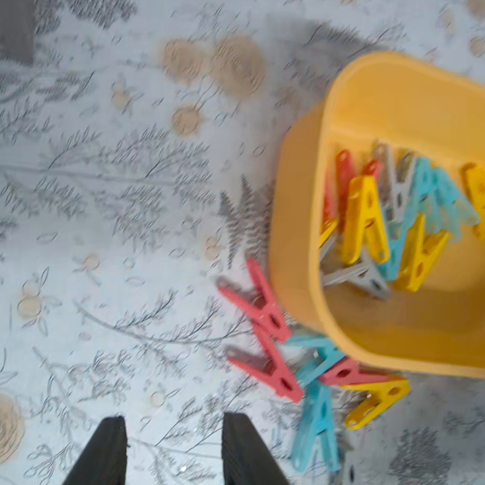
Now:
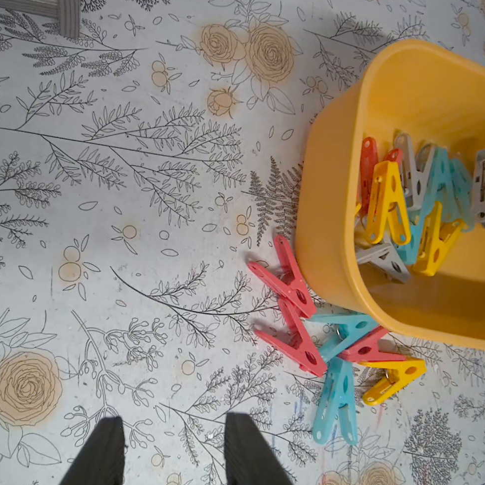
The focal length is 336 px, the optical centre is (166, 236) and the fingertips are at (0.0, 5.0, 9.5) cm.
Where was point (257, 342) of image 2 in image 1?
[231, 368]
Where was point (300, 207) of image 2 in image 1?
[272, 226]
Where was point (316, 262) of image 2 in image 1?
[286, 288]
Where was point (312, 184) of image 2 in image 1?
[282, 204]
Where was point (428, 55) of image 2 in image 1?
[398, 67]
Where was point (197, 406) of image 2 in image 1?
[168, 438]
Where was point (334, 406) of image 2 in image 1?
[313, 431]
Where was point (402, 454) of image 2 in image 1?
[388, 476]
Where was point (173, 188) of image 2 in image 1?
[137, 214]
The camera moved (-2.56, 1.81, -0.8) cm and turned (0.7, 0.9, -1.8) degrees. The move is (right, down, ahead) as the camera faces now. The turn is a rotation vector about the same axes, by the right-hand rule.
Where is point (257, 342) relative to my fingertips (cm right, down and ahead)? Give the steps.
Match in image 1: (231, 368)
Lens distortion: small
Corrected for the turn = (231, 368) rotated by (-0.7, -0.9, 1.8) degrees = (222, 374)
Parallax in x = 222 - 257 = -35 px
Pixels from centre = 222 - 166 = 56 px
Depth = (focal length * move right - pixels from centre * move ahead) / parallax = (336 * (-2.56) - 56 * (-0.8)) / (-35) = (-860.16 - (-44.8)) / (-35) = -815.36 / (-35) = 23.3 cm
Right of the camera ≈ 6.3 cm
Down from the camera ≈ 6.9 cm
Offset = (right, down, depth) - fingertips = (6.3, 6.9, 23.3) - (0.0, 5.0, 9.5) = (6.3, 1.9, 13.8) cm
Between the fingers? no
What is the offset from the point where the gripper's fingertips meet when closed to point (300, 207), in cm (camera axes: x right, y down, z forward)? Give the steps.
Match in image 1: (272, 226)
Lens distortion: small
Corrected for the turn = (272, 226) rotated by (-0.7, -0.9, 1.8) degrees = (266, 233)
Parallax in x = 266 - 300 = -34 px
Pixels from centre = 266 - 166 = 100 px
Depth = (focal length * move right - pixels from centre * move ahead) / parallax = (336 * (-2.56) - 100 * (-0.8)) / (-34) = (-860.16 - (-80)) / (-34) = -780.16 / (-34) = 22.9 cm
Right of the camera = (x - centre x) * depth / focal length = (300 - 166) * 22.9 / 336 = 9.1 cm
Down from the camera = (y - centre y) * depth / focal length = (207 - 236) * 22.9 / 336 = -2.0 cm
Offset = (right, down, depth) - fingertips = (9.1, -2.0, 22.9) - (0.0, 5.0, 9.5) = (9.1, -7.0, 13.4) cm
Between the fingers? no
